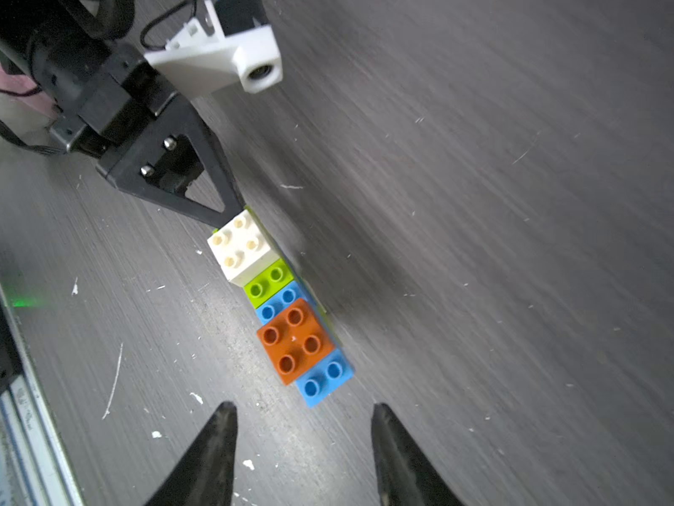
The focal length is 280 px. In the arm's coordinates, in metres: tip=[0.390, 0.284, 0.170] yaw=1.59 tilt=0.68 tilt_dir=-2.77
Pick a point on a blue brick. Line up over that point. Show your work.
Blue brick: pixel (328, 375)
Where the gripper would land: (372, 352)
Offset right in the picture ~ -0.015 m
Offset up in the picture ~ 0.000 m
Picture right, in the arm's axes = (cos(yaw), sin(yaw)) = (cos(1.59), sin(1.59)) = (-0.019, 1.000)
Picture up, in the arm's axes = (-sin(yaw), cos(yaw)) = (-1.000, -0.019)
Move = offset right * picture right + offset up * picture up = -0.015 * (-0.019, 1.000) + 0.000 * (-1.000, -0.019) = (0.000, -0.015) m
New position = tip + move = (0.390, 0.284) + (0.000, -0.015) = (0.390, 0.269) m
Distance to move = sqrt(0.000**2 + (-0.015)**2) = 0.015 m
Lined up before moving (within 0.02 m)? 0.015 < 0.02, so yes
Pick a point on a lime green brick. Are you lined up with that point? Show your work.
Lime green brick: pixel (278, 275)
Where the gripper would land: (372, 352)
Offset right in the picture ~ -0.049 m
Offset up in the picture ~ 0.051 m
Picture right, in the arm's axes = (cos(yaw), sin(yaw)) = (cos(1.59), sin(1.59)) = (-0.019, 1.000)
Picture up, in the arm's axes = (-sin(yaw), cos(yaw)) = (-1.000, -0.019)
Move = offset right * picture right + offset up * picture up = -0.049 * (-0.019, 1.000) + 0.051 * (-1.000, -0.019) = (-0.050, -0.050) m
New position = tip + move = (0.390, 0.284) + (-0.050, -0.050) = (0.340, 0.234) m
Distance to move = sqrt((-0.050)**2 + (-0.050)**2) = 0.071 m
Lined up (within 0.02 m)? 0.071 >= 0.02, so no
